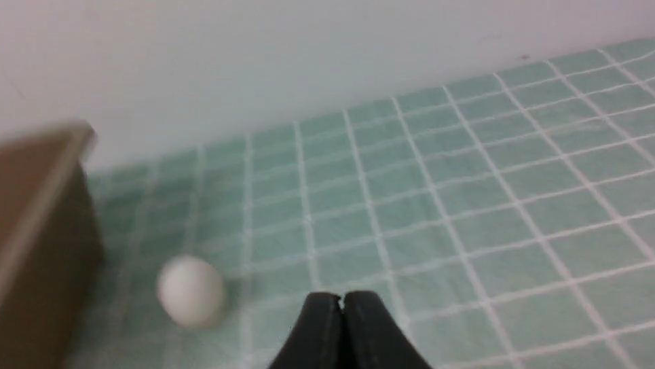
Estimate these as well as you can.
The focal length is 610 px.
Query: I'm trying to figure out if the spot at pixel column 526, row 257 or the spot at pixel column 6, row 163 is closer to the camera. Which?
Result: The spot at pixel column 526, row 257 is closer to the camera.
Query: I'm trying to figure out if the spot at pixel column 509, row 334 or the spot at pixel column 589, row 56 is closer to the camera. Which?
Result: The spot at pixel column 509, row 334 is closer to the camera.
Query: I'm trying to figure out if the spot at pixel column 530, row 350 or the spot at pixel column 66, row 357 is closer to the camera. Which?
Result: The spot at pixel column 530, row 350 is closer to the camera.
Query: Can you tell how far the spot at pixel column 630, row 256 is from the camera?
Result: The spot at pixel column 630, row 256 sits about 35 centimeters away.
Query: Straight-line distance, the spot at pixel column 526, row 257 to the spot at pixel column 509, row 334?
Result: They're about 6 centimeters apart.
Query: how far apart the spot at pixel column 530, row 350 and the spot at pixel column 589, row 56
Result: Around 35 centimeters, point to point.
